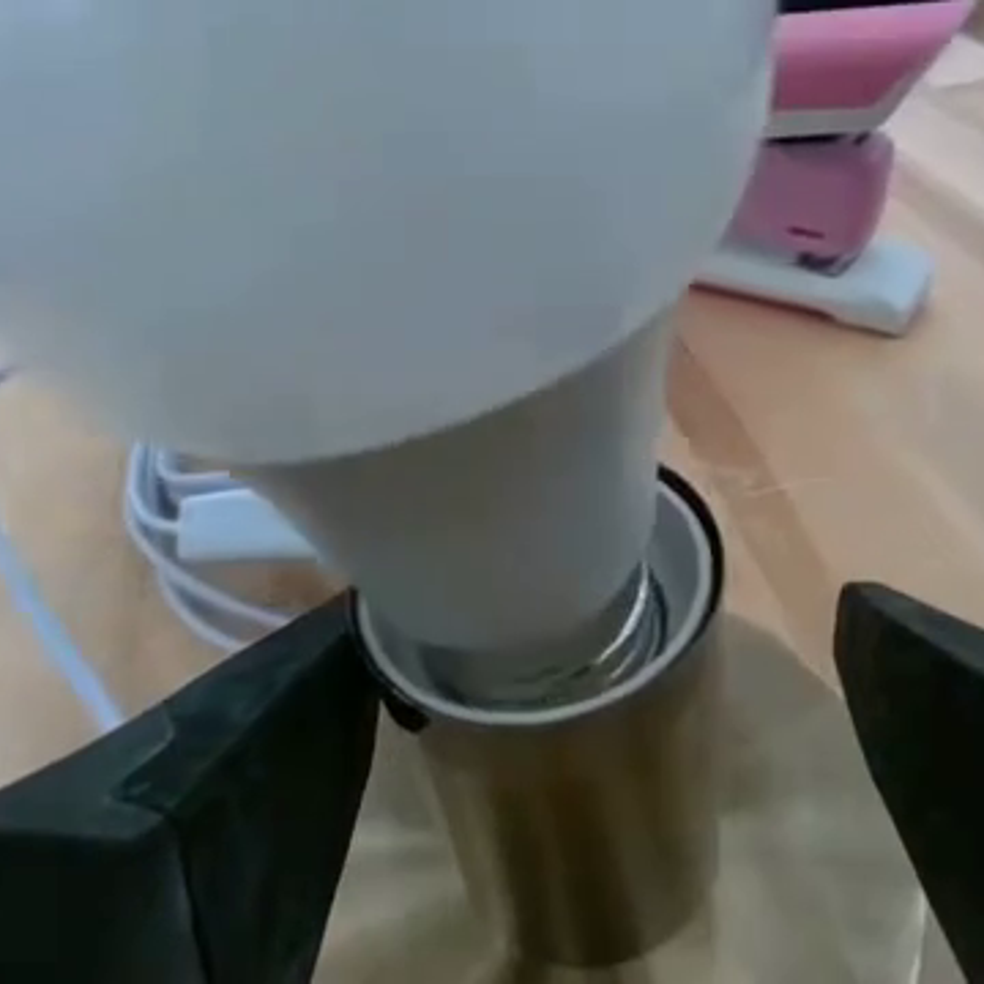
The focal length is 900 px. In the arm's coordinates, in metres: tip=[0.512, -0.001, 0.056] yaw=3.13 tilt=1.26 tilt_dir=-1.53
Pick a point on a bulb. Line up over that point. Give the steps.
Bulb: pixel (348, 274)
Where the gripper would land: (645, 855)
Offset right in the picture ≈ -0.012 m
Offset up in the picture ≈ -0.030 m, ignoring height (the point only appears above the landing spot because of the viewpoint)
Picture right, in the arm's axes = (cos(yaw), sin(yaw)) = (cos(3.13), sin(3.13)) = (-1.000, 0.012)
Picture up, in the arm's axes = (-sin(yaw), cos(yaw)) = (-0.012, -1.000)
Move = offset right * picture right + offset up * picture up = -0.012 * (-1.000, 0.012) + (-0.030) * (-0.012, -1.000) = (0.012, 0.030) m
Target = tip + move = (0.512, -0.001) + (0.012, 0.030) = (0.524, 0.029) m
Distance to move = sqrt(0.012^2 + 0.030^2) = 0.032 m
Lined up before the move (within 0.02 m)? 0.032 >= 0.02, so no
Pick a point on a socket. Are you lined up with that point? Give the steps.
Socket: pixel (578, 780)
Where the gripper would land: (645, 855)
Offset right in the picture ≈ -0.006 m
Offset up in the picture ≈ -0.021 m, ignoring height (the point only appears above the landing spot because of the viewpoint)
Picture right, in the arm's axes = (cos(yaw), sin(yaw)) = (cos(3.13), sin(3.13)) = (-1.000, 0.012)
Picture up, in the arm's axes = (-sin(yaw), cos(yaw)) = (-0.012, -1.000)
Move = offset right * picture right + offset up * picture up = -0.006 * (-1.000, 0.012) + (-0.021) * (-0.012, -1.000) = (0.006, 0.021) m
Target = tip + move = (0.512, -0.001) + (0.006, 0.021) = (0.518, 0.020) m
Distance to move = sqrt(0.006^2 + 0.021^2) = 0.022 m
Lined up (within 0.02 m)? 0.022 >= 0.02, so no
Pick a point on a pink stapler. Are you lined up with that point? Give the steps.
Pink stapler: pixel (824, 192)
Where the gripper would land: (645, 855)
Offset right in the picture ≈ 0.059 m
Offset up in the picture ≈ 0.143 m
Picture right, in the arm's axes = (cos(yaw), sin(yaw)) = (cos(3.13), sin(3.13)) = (-1.000, 0.012)
Picture up, in the arm's axes = (-sin(yaw), cos(yaw)) = (-0.012, -1.000)
Move = offset right * picture right + offset up * picture up = 0.059 * (-1.000, 0.012) + 0.143 * (-0.012, -1.000) = (-0.061, -0.142) m
Target = tip + move = (0.512, -0.001) + (-0.061, -0.142) = (0.451, -0.143) m
Distance to move = sqrt((-0.061)^2 + (-0.142)^2) = 0.155 m
Lined up (within 0.02 m)? 0.155 >= 0.02, so no
